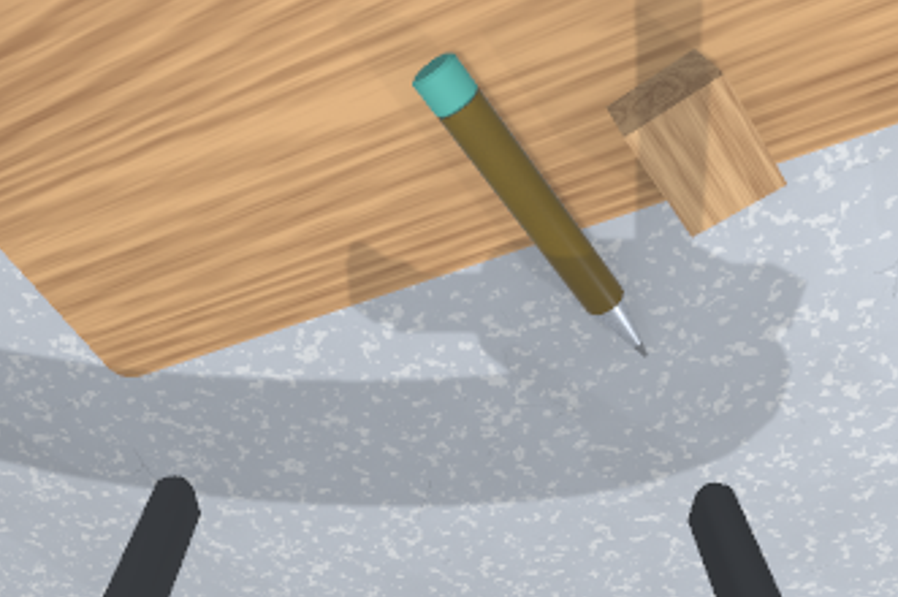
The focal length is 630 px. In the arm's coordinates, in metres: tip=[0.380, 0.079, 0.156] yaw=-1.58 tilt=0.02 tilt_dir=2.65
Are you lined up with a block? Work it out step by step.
Block: pixel (695, 142)
Spot straight below the gripper: (448, 212)
Gap right in the image: about 0.065 m
Gap up in the image: about 0.036 m
Image right, in the arm's axes = (cos(yaw), sin(yaw)) = (cos(-1.58), sin(-1.58)) = (-0.009, -1.000)
Image up, in the arm's axes = (-sin(yaw), cos(yaw)) = (1.000, -0.009)
Move = gap right * image right + gap up * image up = 0.065 * (-0.009, -1.000) + 0.036 * (1.000, -0.009) = (0.035, -0.065) m
Goal = tip + move = (0.380, 0.079) + (0.035, -0.065) = (0.415, 0.014) m
Distance to move = sqrt(0.035^2 + (-0.065)^2) = 0.074 m
Lined up (within 0.02 m)? 0.074 >= 0.02, so no
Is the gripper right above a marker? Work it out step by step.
Marker: pixel (524, 191)
Spot straight below the gripper: (448, 212)
Gap right in the image: about 0.022 m
Gap up in the image: about 0.016 m
Image right, in the arm's axes = (cos(yaw), sin(yaw)) = (cos(-1.58), sin(-1.58)) = (-0.009, -1.000)
Image up, in the arm's axes = (-sin(yaw), cos(yaw)) = (1.000, -0.009)
Move = gap right * image right + gap up * image up = 0.022 * (-0.009, -1.000) + 0.016 * (1.000, -0.009) = (0.016, -0.022) m
Goal = tip + move = (0.380, 0.079) + (0.016, -0.022) = (0.396, 0.057) m
Distance to move = sqrt(0.016^2 + (-0.022)^2) = 0.027 m
Lined up (within 0.02 m)? 0.027 >= 0.02, so no
